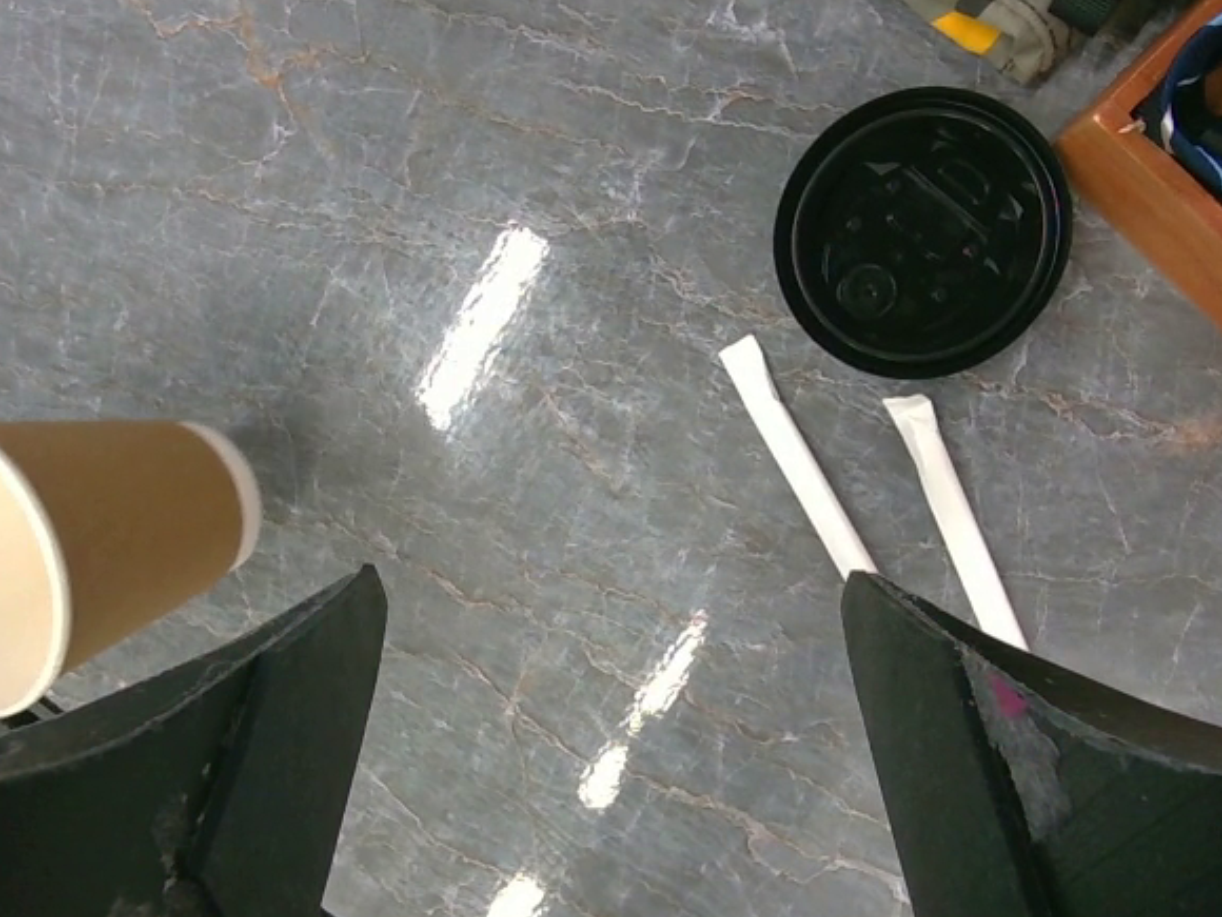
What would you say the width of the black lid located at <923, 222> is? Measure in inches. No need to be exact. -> approx. 4 in
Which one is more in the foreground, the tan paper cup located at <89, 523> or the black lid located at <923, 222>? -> the tan paper cup
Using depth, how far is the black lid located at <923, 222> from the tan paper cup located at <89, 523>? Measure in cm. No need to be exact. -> approx. 27 cm
